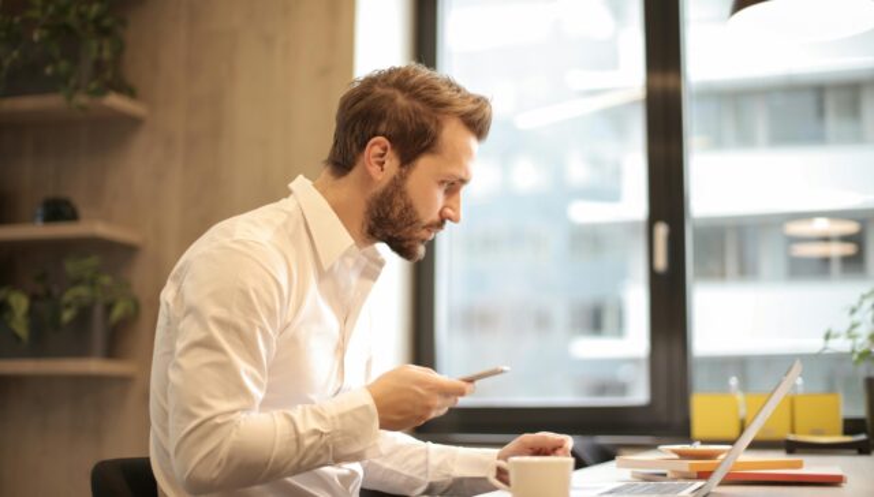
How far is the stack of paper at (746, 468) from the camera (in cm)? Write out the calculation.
Endpoints: (618, 466), (837, 468)
Physical size ≈ 36.7 cm
Size in the image = √((837 - 618)² + (468 - 466)²) = 219 px
Focal length ≈ 1050 px
Distance = focal length × physical size / size in the image = 1050 × 36.7 / 219 = 176.0 cm
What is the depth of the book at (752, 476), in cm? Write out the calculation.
Endpoints: (632, 475), (846, 476)
Physical size ≈ 35.7 cm
Size in the image = √((846 - 632)² + (476 - 475)²) = 214 px
Distance = focal length × physical size / size in the image = 1050 × 35.7 / 214 = 175.2 cm
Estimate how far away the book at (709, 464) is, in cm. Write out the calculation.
Endpoints: (616, 463), (802, 465)
Physical size ≈ 31.7 cm
Size in the image = √((802 - 616)² + (465 - 463)²) = 186 px
Distance = focal length × physical size / size in the image = 1050 × 31.7 / 186 = 179.0 cm
